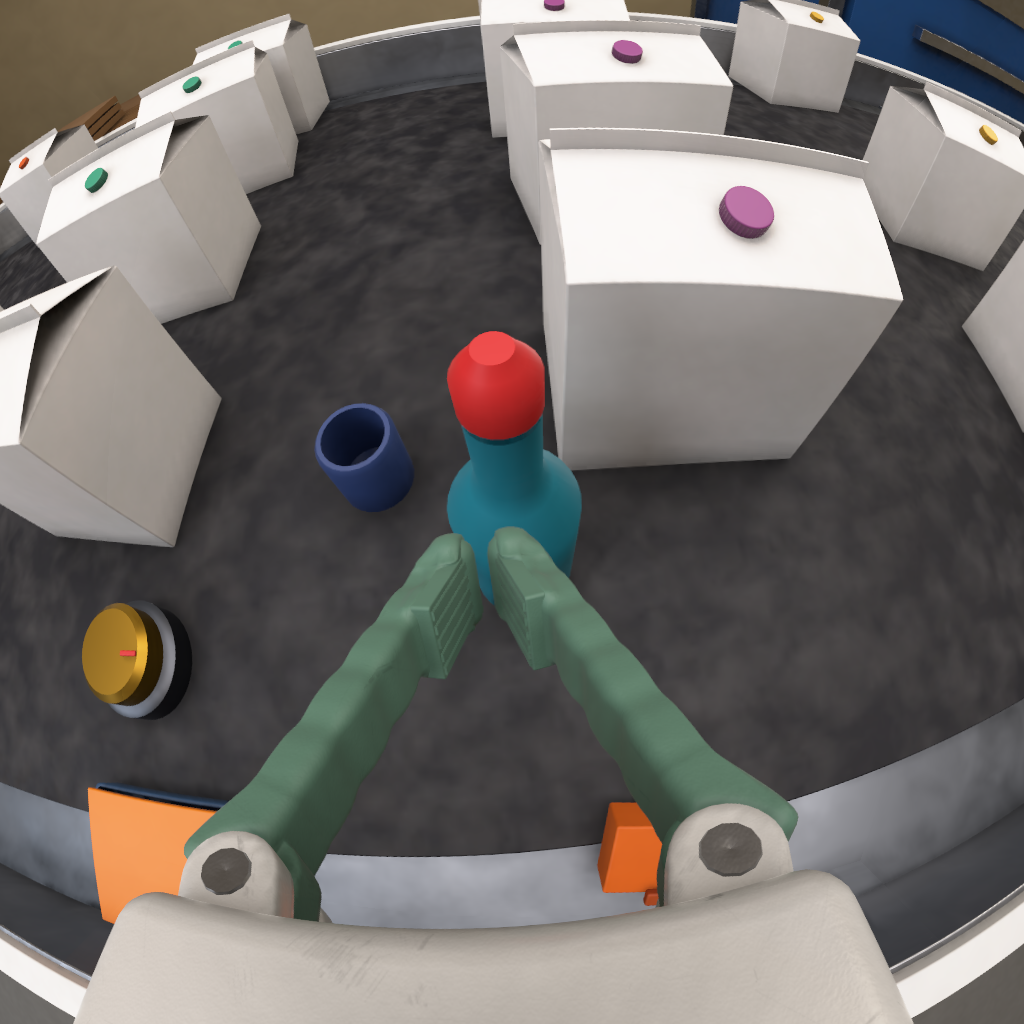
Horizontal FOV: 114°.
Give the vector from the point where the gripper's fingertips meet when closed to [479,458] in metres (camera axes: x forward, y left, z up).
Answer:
(0.041, 0.005, 0.043)

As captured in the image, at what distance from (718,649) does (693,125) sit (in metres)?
0.53

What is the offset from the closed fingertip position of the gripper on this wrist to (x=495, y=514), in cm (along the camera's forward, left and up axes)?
(8.0, -0.1, 1.9)

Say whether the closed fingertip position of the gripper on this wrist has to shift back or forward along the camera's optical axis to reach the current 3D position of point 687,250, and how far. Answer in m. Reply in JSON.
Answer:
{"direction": "forward", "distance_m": 0.070}

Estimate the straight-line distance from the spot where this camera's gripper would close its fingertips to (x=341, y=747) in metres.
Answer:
0.09

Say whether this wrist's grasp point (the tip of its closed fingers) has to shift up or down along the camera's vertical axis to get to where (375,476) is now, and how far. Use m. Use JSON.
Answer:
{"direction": "up", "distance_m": 0.048}

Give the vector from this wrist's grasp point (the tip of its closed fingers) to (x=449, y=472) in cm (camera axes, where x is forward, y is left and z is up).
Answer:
(27.2, 4.6, 5.5)

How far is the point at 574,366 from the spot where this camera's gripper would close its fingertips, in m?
0.18

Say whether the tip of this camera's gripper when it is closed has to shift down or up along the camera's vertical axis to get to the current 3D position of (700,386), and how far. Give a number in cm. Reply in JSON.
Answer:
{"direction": "up", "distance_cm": 10.7}

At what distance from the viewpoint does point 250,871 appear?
0.192 ft

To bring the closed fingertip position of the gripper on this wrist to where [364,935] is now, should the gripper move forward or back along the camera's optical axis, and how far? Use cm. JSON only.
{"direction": "back", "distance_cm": 13.1}

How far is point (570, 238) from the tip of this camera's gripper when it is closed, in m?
0.19

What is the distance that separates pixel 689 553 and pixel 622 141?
0.31m

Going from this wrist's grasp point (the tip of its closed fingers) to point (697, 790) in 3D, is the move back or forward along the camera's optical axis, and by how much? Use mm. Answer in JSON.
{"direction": "back", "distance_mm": 104}

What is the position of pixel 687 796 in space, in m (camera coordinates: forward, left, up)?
(0.071, -0.028, -0.046)

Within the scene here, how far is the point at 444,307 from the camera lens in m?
0.53

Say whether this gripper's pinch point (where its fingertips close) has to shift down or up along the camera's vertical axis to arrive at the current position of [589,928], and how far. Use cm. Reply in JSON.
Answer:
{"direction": "down", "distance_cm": 2.6}

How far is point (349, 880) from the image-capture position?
1.067 ft

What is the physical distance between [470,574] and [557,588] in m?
0.04

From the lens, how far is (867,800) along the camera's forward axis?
317 millimetres
